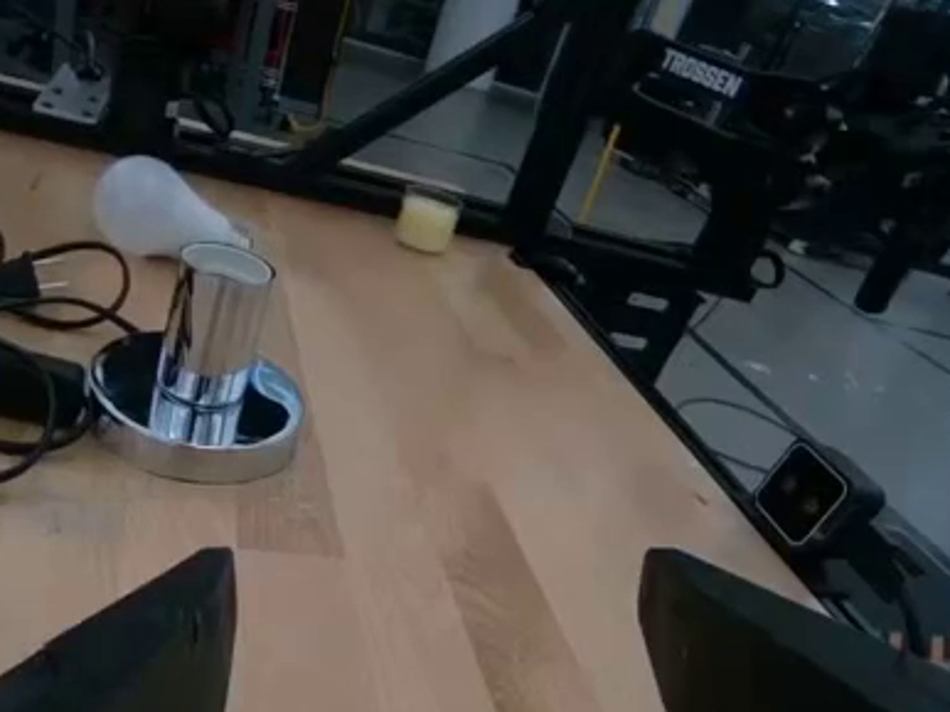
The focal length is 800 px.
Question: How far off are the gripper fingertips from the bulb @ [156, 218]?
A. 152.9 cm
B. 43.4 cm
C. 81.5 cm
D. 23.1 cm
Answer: B. 43.4 cm

